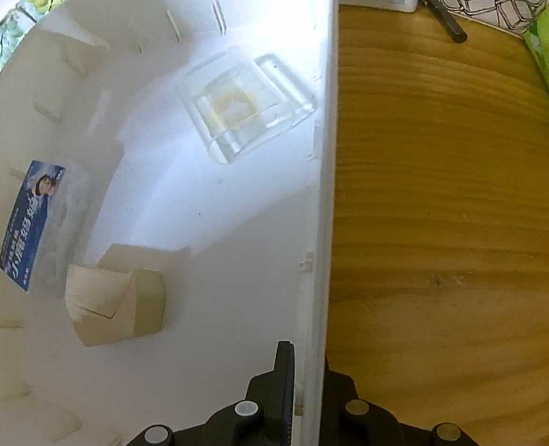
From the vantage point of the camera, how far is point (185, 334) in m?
0.129

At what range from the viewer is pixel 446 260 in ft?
0.398

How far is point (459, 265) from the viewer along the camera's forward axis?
120 millimetres

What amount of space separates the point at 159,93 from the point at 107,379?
173 mm

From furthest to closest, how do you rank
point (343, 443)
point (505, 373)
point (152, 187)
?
point (152, 187), point (505, 373), point (343, 443)

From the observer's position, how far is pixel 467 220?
4.88 inches

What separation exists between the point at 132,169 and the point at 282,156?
0.092 meters

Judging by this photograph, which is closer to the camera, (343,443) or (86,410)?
(343,443)

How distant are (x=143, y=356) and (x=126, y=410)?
0.036m

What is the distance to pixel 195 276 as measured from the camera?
0.446ft

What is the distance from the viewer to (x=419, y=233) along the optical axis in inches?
4.99

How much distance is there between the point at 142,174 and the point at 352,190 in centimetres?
11.8

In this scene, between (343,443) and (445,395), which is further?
(445,395)

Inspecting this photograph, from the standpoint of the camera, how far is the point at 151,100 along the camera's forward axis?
0.558ft

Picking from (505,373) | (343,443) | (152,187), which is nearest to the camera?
(343,443)

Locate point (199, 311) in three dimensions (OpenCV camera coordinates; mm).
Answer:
(-36, 40, 131)

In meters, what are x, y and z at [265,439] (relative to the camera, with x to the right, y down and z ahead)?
(-0.004, 0.054, 0.061)

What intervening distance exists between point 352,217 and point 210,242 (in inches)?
2.65

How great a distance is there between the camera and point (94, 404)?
0.409 feet

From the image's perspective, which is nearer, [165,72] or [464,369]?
[464,369]

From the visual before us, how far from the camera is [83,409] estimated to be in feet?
0.410

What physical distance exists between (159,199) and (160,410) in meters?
0.111

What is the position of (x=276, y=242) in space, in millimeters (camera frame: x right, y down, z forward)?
(1, 9, 132)
